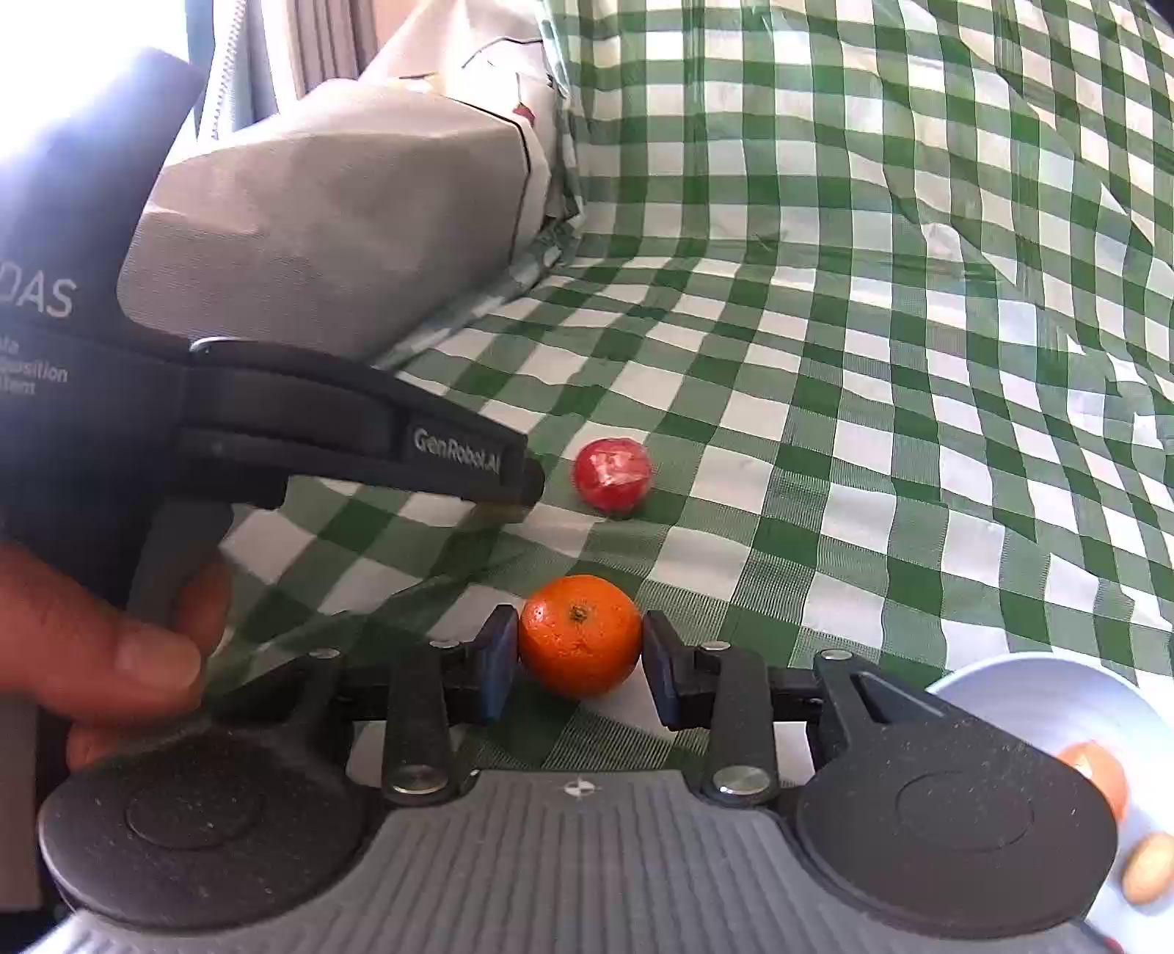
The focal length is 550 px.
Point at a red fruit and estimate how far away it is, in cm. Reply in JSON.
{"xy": [613, 468], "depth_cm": 22.6}
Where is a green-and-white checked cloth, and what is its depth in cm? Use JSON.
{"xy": [866, 279], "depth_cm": 36.0}
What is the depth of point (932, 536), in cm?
21.6
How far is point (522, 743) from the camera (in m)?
0.161
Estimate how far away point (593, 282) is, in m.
0.410
